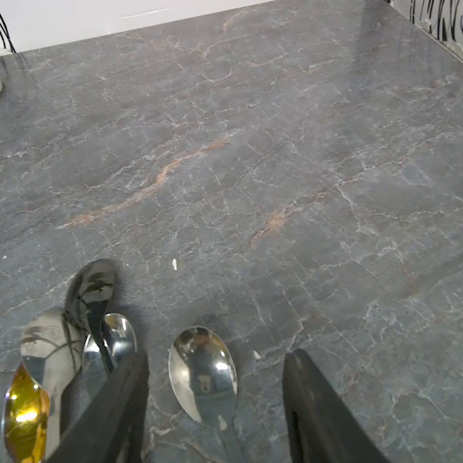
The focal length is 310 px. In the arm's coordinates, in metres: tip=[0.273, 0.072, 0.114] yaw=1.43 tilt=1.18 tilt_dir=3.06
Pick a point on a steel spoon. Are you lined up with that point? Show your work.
Steel spoon: at (202, 373)
Going straight down, the gripper lands at: (244, 417)
Offset right in the picture ≈ -0.022 m
Offset up in the picture ≈ 0.018 m
Picture right, in the arm's axes = (cos(yaw), sin(yaw)) = (cos(1.43), sin(1.43)) = (0.140, 0.990)
Picture up, in the arm's axes = (-sin(yaw), cos(yaw)) = (-0.990, 0.140)
Move = offset right × picture right + offset up × picture up = -0.022 × (0.140, 0.990) + 0.018 × (-0.990, 0.140) = (-0.021, -0.019) m
New position = tip + move = (0.273, 0.072) + (-0.021, -0.019) = (0.252, 0.053) m
Distance to move = √((-0.021)² + (-0.019)²) = 0.028 m
Lined up (within 0.02 m)? 0.028 ≥ 0.02, so no
